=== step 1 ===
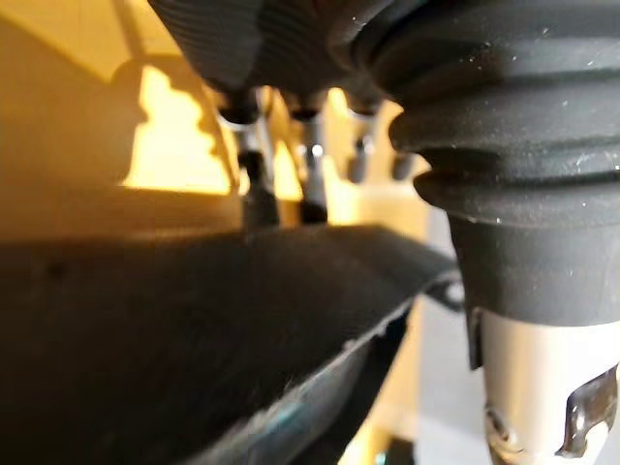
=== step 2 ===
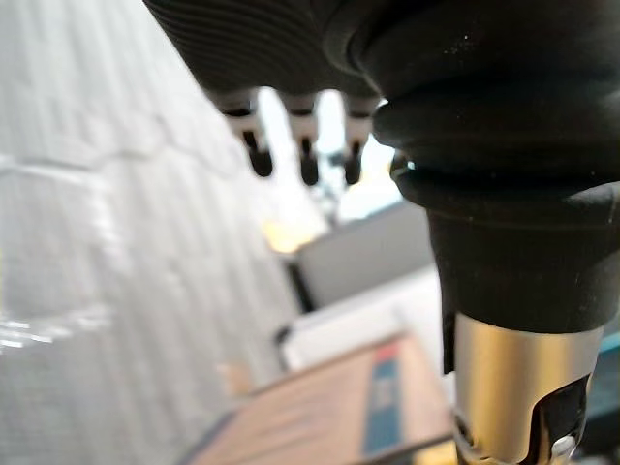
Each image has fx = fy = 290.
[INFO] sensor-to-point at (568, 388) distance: 6.9 centimetres.
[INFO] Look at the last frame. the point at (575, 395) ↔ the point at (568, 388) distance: 0.3 centimetres.
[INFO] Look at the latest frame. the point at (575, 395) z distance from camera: 7.0 centimetres.
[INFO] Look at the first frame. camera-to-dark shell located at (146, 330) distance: 6.4 centimetres.
